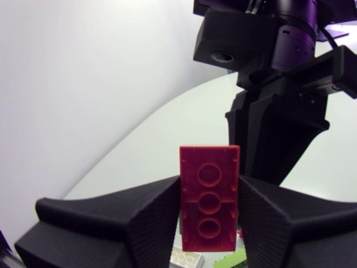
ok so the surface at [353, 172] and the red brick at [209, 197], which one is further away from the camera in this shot My answer is the surface at [353, 172].
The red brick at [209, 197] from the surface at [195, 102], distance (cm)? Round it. Around 70 cm, point to point.
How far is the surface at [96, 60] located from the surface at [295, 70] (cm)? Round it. Approximately 71 cm.
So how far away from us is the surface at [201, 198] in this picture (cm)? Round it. It's about 11 cm away.
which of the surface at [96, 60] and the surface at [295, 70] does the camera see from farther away The surface at [96, 60], it's more distant.
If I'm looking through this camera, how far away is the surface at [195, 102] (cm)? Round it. Depth: 78 cm.
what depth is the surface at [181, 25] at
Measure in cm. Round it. Estimated at 94 cm.
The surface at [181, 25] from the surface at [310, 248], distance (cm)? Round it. 108 cm
